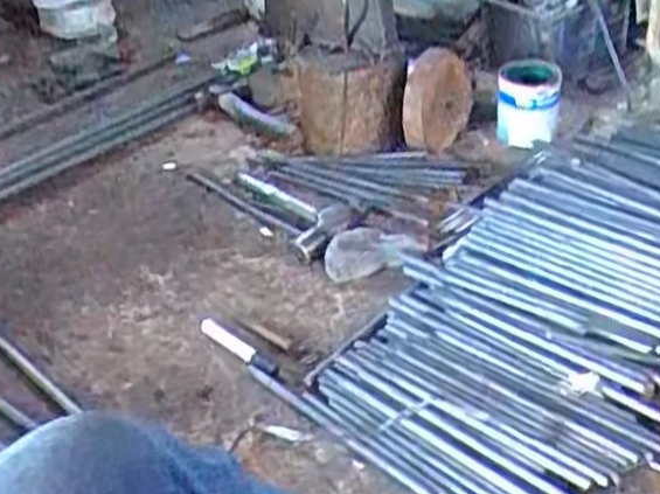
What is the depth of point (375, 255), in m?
1.26
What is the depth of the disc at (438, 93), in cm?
147.0
